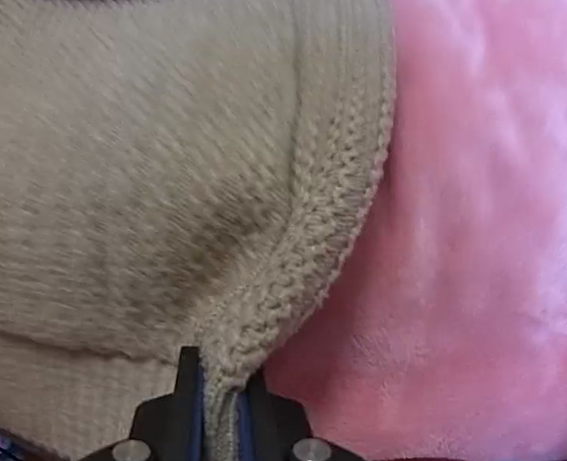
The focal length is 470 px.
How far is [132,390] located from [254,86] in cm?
10.8

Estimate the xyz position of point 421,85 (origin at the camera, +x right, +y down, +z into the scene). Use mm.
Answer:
(52, -53, 163)

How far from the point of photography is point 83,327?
142mm

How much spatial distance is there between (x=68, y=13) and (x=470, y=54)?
17.6 cm

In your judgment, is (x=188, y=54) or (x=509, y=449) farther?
(x=188, y=54)

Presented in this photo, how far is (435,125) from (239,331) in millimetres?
98

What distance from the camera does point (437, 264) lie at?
14.1 centimetres

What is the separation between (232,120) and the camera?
0.15m

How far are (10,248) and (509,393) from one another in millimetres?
176

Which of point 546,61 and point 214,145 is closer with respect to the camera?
point 214,145

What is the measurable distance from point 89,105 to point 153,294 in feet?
0.25

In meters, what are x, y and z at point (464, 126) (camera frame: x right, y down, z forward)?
(0.064, -0.036, 0.154)

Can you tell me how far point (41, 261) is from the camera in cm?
14.4

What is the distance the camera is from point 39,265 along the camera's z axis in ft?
0.47

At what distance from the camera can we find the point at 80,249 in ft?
0.47

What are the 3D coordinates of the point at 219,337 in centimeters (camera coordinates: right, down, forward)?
(-1.5, 2.6, 11.3)

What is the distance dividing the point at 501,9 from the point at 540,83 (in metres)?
0.05

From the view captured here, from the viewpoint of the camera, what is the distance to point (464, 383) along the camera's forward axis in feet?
0.44

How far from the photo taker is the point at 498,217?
141 mm

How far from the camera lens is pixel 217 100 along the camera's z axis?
0.15 metres

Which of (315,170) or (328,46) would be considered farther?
(328,46)
